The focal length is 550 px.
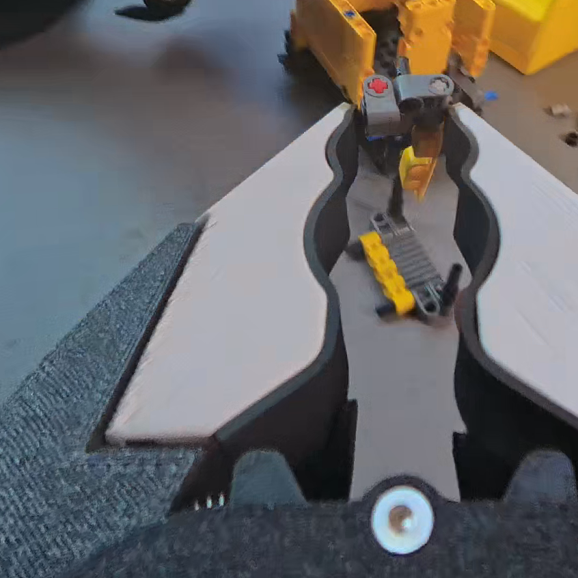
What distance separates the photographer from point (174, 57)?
31.7 cm

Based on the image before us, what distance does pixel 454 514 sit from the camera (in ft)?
0.18

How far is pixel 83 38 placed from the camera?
32.8cm

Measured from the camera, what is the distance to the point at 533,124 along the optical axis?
277 millimetres

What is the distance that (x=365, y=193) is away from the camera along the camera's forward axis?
260 mm

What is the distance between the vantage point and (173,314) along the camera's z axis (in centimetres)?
8.5

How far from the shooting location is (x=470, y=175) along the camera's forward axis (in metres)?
0.10
